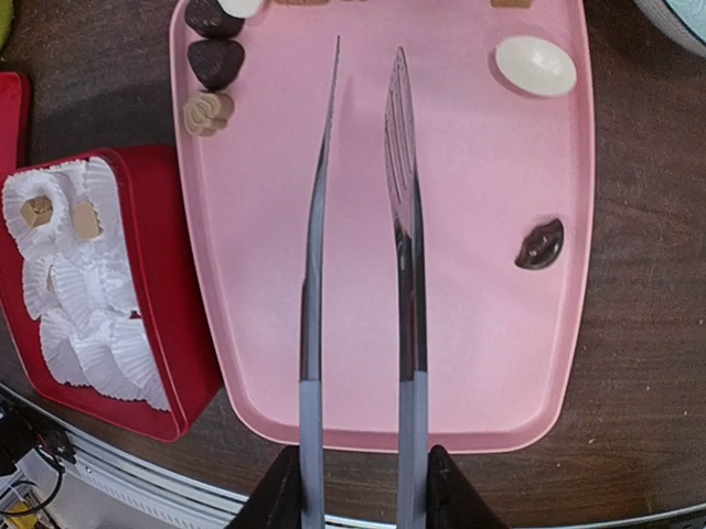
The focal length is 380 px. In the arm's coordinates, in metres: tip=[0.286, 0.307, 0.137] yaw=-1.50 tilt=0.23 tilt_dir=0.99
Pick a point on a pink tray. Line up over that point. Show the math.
Pink tray: pixel (505, 154)
Spot straight below the gripper: (403, 300)
Gap right in the image ~ 0.053 m
Gap up in the image ~ 0.080 m
Image right, in the arm's axes = (cos(yaw), sin(yaw)) = (cos(-1.50), sin(-1.50)) = (0.071, -0.997)
Image up, in the arm's axes = (-sin(yaw), cos(yaw)) = (0.997, 0.071)
Move = gap right * image right + gap up * image up = 0.053 * (0.071, -0.997) + 0.080 * (0.997, 0.071) = (0.084, -0.047) m
New position = tip + move = (0.286, 0.307) + (0.084, -0.047) = (0.370, 0.260) m
Length of the move = sqrt(0.084**2 + (-0.047)**2) = 0.096 m
Lined up already (within 0.02 m)? 0.096 >= 0.02, so no
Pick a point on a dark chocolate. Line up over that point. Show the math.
Dark chocolate: pixel (216, 61)
Spot straight below the gripper: (403, 300)
Gap right in the image ~ -0.092 m
Gap up in the image ~ 0.135 m
Image right, in the arm's axes = (cos(yaw), sin(yaw)) = (cos(-1.50), sin(-1.50)) = (0.071, -0.997)
Image up, in the arm's axes = (-sin(yaw), cos(yaw)) = (0.997, 0.071)
Move = gap right * image right + gap up * image up = -0.092 * (0.071, -0.997) + 0.135 * (0.997, 0.071) = (0.128, 0.101) m
New position = tip + move = (0.286, 0.307) + (0.128, 0.101) = (0.414, 0.408) m
Length of the move = sqrt(0.128**2 + 0.101**2) = 0.163 m
Lined up already (within 0.02 m)? 0.163 >= 0.02, so no
